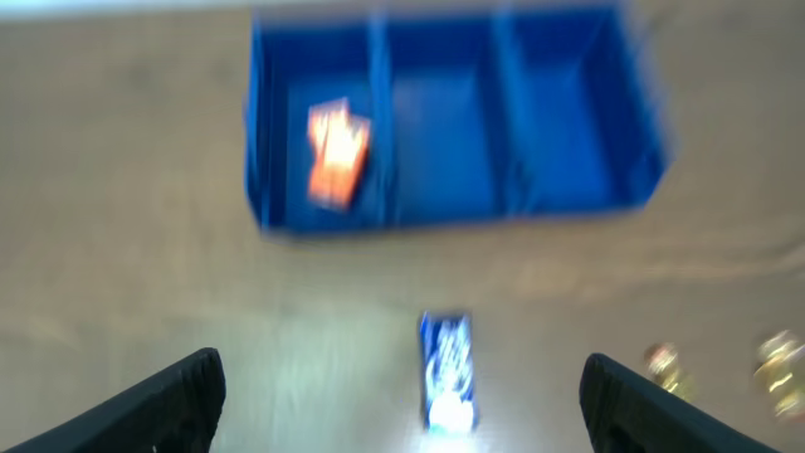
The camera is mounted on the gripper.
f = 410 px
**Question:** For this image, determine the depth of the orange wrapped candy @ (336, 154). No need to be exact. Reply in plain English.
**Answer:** Maybe 13 in.

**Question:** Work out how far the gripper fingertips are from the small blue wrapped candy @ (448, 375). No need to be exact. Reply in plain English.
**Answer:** Approximately 8 in.

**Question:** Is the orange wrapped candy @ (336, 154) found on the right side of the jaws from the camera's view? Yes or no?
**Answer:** No.

